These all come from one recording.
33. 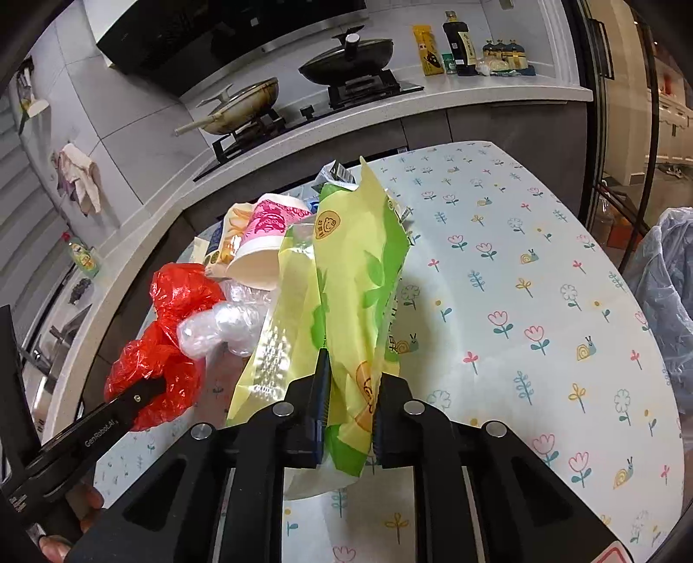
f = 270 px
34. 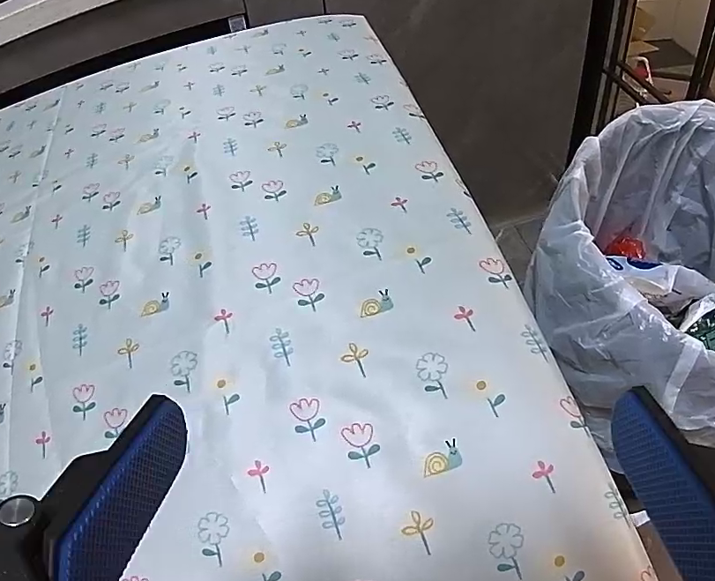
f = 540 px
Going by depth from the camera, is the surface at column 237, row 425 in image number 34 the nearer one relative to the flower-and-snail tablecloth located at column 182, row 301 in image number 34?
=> Yep.
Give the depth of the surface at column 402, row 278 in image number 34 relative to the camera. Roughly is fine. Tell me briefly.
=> Looks like 0.32 m.
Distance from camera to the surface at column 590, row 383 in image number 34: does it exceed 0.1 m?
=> Yep.
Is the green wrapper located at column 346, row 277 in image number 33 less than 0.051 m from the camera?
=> Nope.
